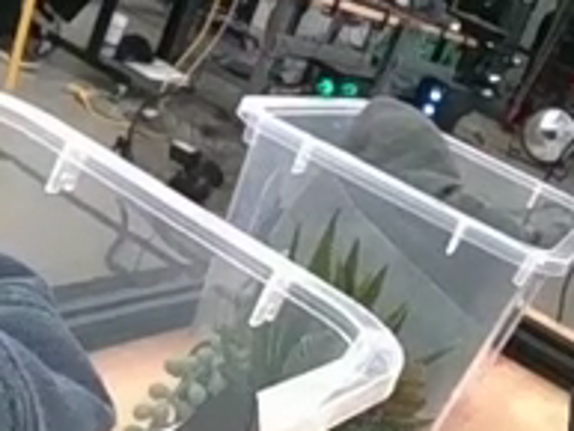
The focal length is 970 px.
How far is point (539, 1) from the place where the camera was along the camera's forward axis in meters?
5.673

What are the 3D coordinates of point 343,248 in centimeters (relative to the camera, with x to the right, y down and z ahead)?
(2.8, 1.7, 47.8)

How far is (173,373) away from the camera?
0.280m

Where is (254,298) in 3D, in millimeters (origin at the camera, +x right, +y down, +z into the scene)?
(-9, 24, 277)

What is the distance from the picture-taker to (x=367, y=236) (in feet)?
1.535

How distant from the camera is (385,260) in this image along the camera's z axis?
0.467 metres

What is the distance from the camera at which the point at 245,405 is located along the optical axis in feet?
0.333

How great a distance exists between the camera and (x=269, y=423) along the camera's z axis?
7.65 inches

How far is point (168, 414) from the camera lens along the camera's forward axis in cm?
26.9

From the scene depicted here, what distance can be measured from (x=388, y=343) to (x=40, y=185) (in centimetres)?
12.8

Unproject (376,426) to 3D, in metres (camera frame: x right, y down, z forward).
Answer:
(0.034, 0.081, 0.365)

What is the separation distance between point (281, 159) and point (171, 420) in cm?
24.1

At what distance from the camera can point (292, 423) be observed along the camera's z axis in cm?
19.8

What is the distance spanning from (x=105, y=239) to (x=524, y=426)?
43.7 centimetres

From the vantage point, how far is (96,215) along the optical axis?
304mm
